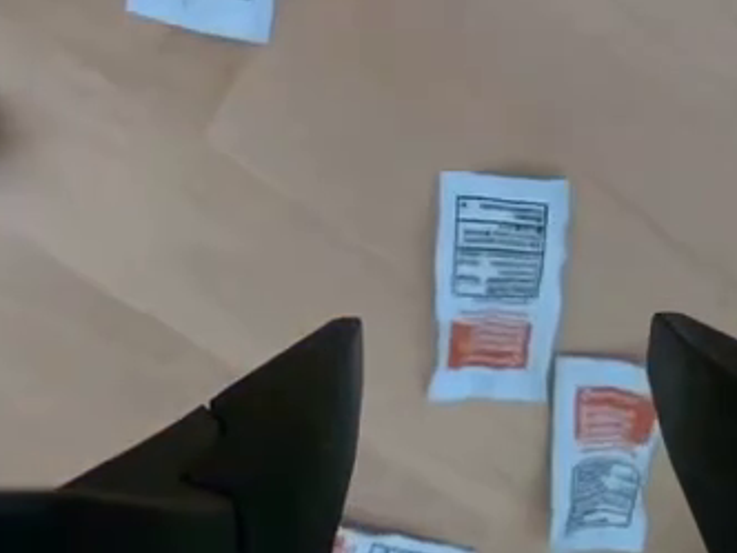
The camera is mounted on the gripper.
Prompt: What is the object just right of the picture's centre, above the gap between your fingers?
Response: It is a small white packet with a black-outlined text panel and an orange-red printed block.

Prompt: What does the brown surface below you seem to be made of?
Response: Brown paper or cardboard

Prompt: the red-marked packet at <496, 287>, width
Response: 31mm

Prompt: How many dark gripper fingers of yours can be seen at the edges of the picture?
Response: Two gripper fingers can be seen.

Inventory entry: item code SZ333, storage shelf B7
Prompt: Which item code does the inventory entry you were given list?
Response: SZ333

